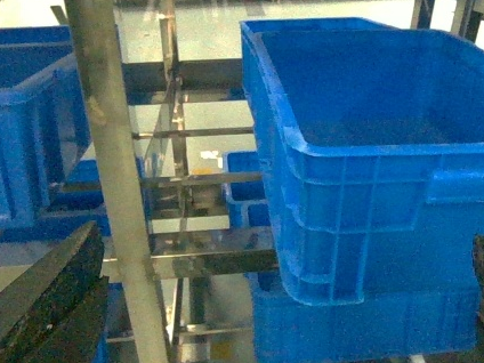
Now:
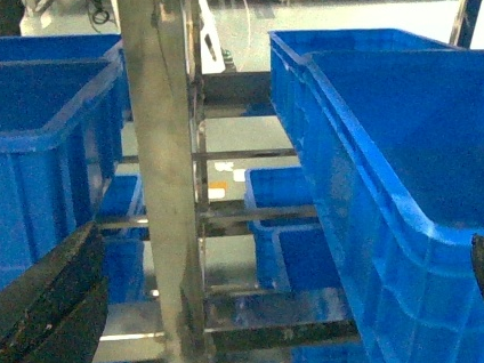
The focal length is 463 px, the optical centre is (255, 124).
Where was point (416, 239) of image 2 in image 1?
[294, 156]
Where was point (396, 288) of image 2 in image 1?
[293, 206]
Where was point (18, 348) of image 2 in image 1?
on the gripper
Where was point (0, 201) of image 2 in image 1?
out of view
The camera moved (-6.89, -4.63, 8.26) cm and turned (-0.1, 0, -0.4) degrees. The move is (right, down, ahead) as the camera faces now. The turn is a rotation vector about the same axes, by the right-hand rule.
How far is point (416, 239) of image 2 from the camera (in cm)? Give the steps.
Match in image 1: (294, 156)
Lens distortion: small
Without the rotation = (294, 156) rotated by (0.1, 0, 0.4) degrees = (294, 155)
Shift in x = 294 - 416 = -122 px
Pixels from centre = 294 - 255 = 39 px
Depth = (focal length * move right - pixels from centre * move ahead) / shift = (463 * (-6.89) - 39 * 8.26) / (-122) = (-3190.07 - 322.14) / (-122) = -3512.21 / (-122) = 28.8 cm
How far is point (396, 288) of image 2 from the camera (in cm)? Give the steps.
Match in image 1: (293, 206)
Lens distortion: small
Without the rotation = (293, 206) rotated by (0.1, 0, 0.4) degrees = (292, 205)
Shift in x = 292 - 396 = -104 px
Pixels from centre = 292 - 255 = 37 px
Depth = (focal length * move right - pixels from centre * move ahead) / shift = (463 * (-6.89) - 37 * 8.26) / (-104) = (-3190.07 - 305.62) / (-104) = -3495.69 / (-104) = 33.6 cm
